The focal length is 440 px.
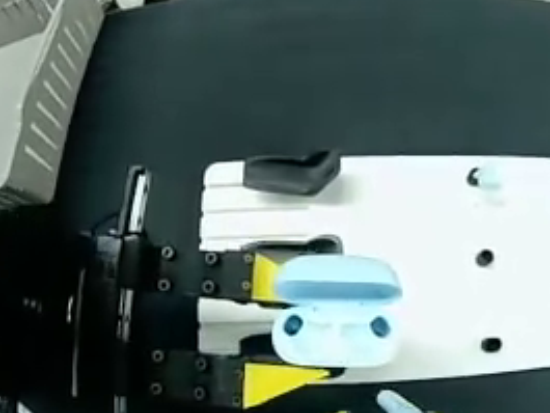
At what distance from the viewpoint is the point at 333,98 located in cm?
34.3

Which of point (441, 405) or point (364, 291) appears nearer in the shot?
point (364, 291)

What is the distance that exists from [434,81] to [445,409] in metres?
0.256

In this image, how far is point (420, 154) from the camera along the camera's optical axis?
0.314 m

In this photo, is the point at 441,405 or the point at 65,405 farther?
the point at 65,405

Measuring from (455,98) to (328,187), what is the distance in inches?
5.10

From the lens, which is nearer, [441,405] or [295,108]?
[441,405]

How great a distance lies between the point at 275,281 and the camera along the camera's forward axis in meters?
0.160

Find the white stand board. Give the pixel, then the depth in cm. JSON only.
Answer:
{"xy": [528, 250], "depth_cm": 27.0}

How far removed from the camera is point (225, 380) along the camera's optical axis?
0.550ft

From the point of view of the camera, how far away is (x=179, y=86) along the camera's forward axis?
37.6 cm

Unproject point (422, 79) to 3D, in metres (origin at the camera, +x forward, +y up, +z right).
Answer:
(0.335, 0.107, 0.116)

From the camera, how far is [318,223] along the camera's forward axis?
30.4 centimetres

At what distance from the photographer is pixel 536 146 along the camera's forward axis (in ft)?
0.985

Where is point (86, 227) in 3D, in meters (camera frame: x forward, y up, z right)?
(0.350, -0.014, -0.163)

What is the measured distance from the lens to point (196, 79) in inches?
14.75

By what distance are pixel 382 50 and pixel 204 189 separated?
187 millimetres

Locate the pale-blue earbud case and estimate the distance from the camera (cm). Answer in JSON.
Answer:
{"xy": [337, 308], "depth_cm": 16.3}

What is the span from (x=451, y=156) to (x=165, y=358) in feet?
0.810
